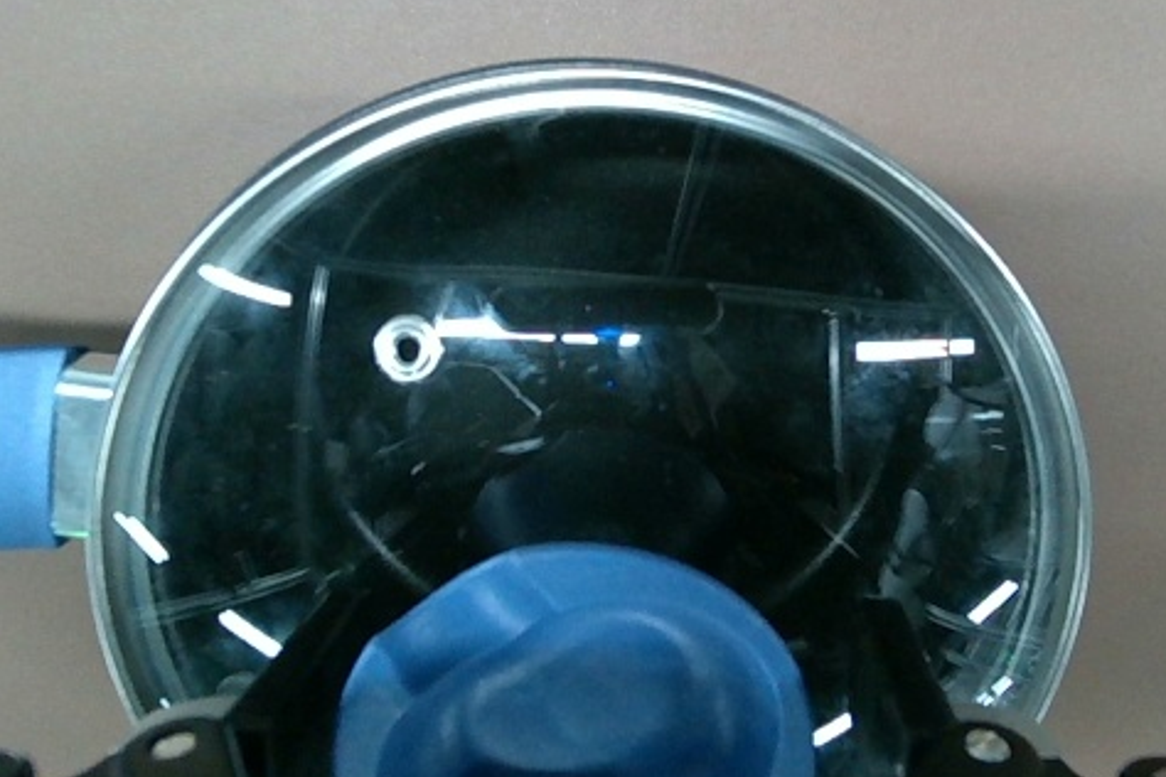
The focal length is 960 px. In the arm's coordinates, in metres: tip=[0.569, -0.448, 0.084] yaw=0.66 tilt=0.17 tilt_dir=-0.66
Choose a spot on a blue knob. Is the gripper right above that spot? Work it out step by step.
Blue knob: at (576, 697)
Spot straight below the gripper: (614, 626)
Offset right in the picture ≈ -0.004 m
Offset up in the picture ≈ 0.016 m, ignoring height (the point only appears below the landing spot because of the viewpoint)
Picture right, in the arm's axes = (cos(yaw), sin(yaw)) = (cos(0.66), sin(0.66)) = (0.790, 0.613)
Picture up, in the arm's axes = (-sin(yaw), cos(yaw)) = (-0.613, 0.790)
Move = offset right × picture right + offset up × picture up = -0.004 × (0.790, 0.613) + 0.016 × (-0.613, 0.790) = (-0.013, 0.010) m
Goal = tip + move = (0.569, -0.448) + (-0.013, 0.010) = (0.556, -0.438) m
Distance to move = √((-0.013)² + 0.010²) = 0.016 m
Lined up (within 0.02 m)? 0.016 < 0.02, so yes
